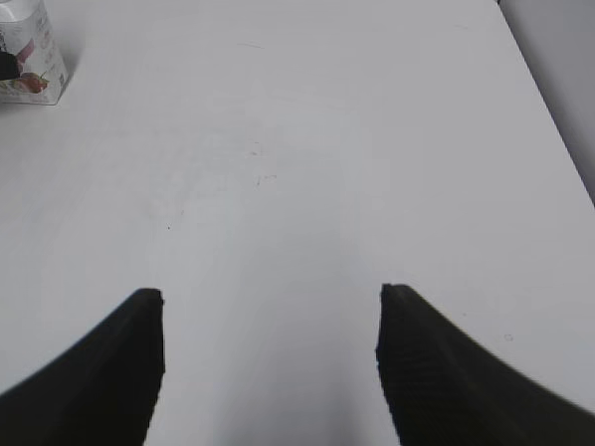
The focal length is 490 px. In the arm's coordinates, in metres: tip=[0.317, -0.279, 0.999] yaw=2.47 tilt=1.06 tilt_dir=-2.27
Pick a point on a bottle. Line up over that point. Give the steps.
Bottle: pixel (27, 56)
Where the gripper would land: below the picture
Error right in the picture ≈ -0.213 m
Error up in the picture ≈ 0.350 m
Picture right, in the arm's axes = (cos(yaw), sin(yaw)) = (cos(2.47), sin(2.47)) = (-0.783, 0.622)
Picture up, in the arm's axes = (-sin(yaw), cos(yaw)) = (-0.622, -0.783)
Move = error right × picture right + error up × picture up = -0.213 × (-0.783, 0.622) + 0.350 × (-0.622, -0.783) = (-0.051, -0.407) m
Goal = tip + move = (0.317, -0.279) + (-0.051, -0.407) = (0.266, -0.686) m
Length of the move = √((-0.051)² + (-0.407)²) = 0.410 m
Lined up already (within 0.02 m)? 0.410 ≥ 0.02, so no
